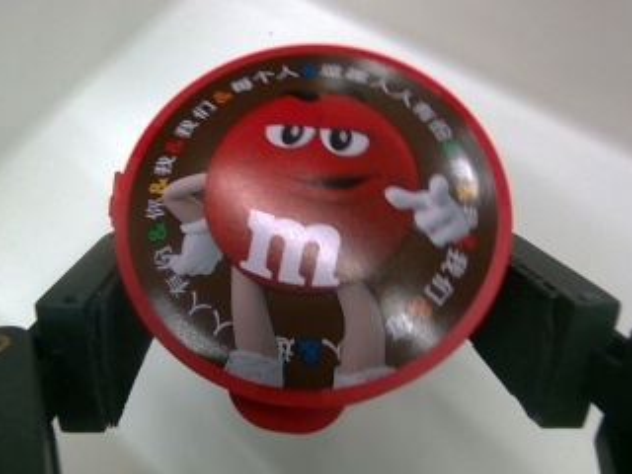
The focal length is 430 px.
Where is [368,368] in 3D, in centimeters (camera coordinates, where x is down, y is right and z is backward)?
(1.9, 0.7, -6.3)

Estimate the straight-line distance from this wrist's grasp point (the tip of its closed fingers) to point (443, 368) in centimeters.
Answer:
5.5

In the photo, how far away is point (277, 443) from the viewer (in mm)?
124

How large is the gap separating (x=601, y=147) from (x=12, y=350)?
0.606ft

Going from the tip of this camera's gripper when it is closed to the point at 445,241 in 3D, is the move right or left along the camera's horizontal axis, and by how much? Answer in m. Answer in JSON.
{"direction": "right", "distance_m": 0.021}

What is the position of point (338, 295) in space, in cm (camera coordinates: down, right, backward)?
(0.9, 0.3, -6.6)

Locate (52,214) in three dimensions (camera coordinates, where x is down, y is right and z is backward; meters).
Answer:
(-0.009, -0.100, -0.154)

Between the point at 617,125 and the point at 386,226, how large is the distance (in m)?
0.131

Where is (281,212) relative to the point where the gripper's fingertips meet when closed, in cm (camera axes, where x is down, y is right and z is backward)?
(-1.0, -0.5, 4.3)

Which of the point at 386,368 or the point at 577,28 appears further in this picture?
the point at 577,28

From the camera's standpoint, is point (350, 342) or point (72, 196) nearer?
point (350, 342)

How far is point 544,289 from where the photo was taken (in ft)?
0.241

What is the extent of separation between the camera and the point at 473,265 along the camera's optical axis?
69 mm

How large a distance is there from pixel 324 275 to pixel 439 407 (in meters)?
0.084

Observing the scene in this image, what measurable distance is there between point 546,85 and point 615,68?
21 mm

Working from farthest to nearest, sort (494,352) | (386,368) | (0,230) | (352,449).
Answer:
1. (0,230)
2. (352,449)
3. (494,352)
4. (386,368)

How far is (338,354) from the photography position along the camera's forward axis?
6.3cm

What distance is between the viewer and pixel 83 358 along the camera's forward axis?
2.56 inches

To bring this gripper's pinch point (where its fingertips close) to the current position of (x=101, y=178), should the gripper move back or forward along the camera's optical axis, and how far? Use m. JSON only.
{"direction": "forward", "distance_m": 0.047}

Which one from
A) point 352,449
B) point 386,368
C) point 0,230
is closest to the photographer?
point 386,368

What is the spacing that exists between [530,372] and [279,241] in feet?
0.162

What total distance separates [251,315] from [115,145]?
0.433ft

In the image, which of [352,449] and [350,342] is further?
[352,449]

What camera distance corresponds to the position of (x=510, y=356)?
0.082 metres

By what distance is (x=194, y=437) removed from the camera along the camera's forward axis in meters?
0.125

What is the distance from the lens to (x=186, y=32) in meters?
0.187

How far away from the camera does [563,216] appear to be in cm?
15.2
